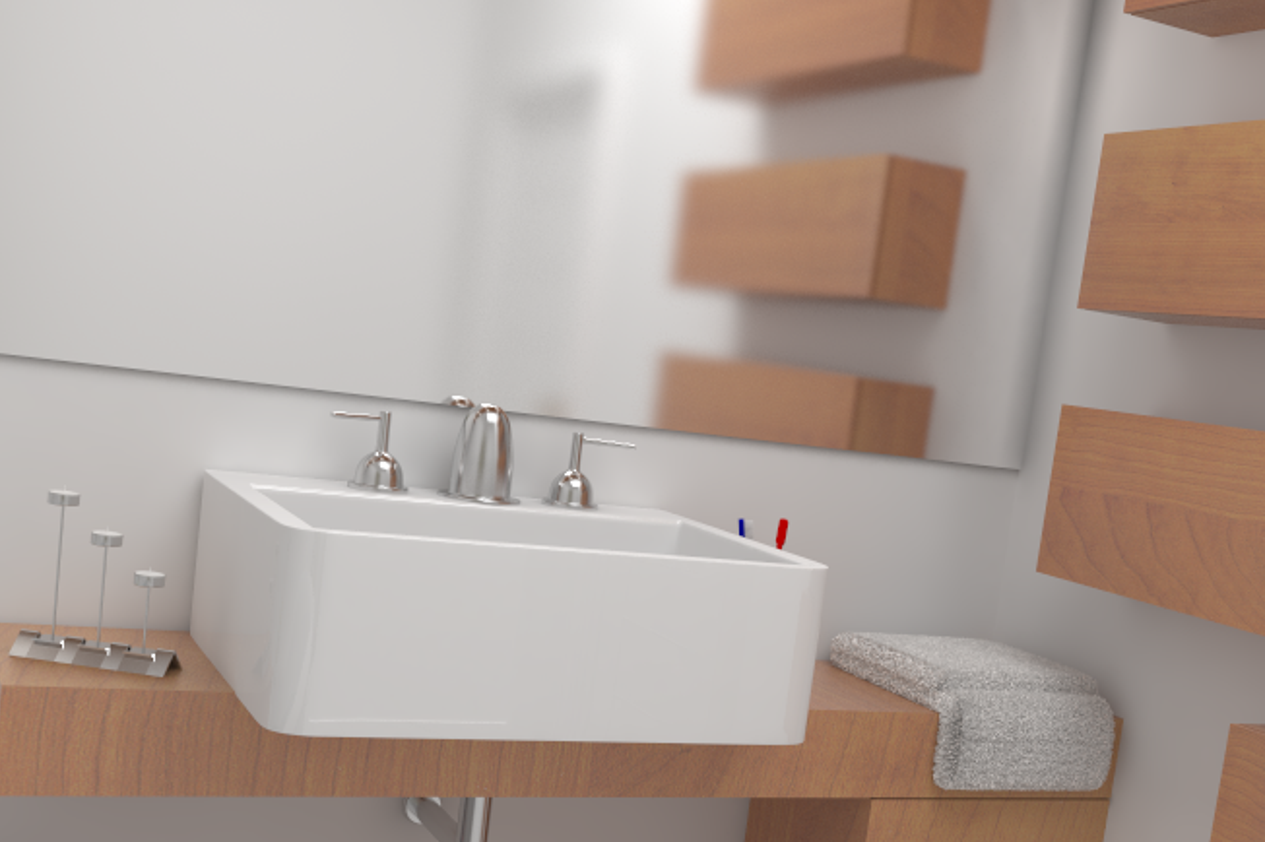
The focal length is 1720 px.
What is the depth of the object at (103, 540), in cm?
199.6
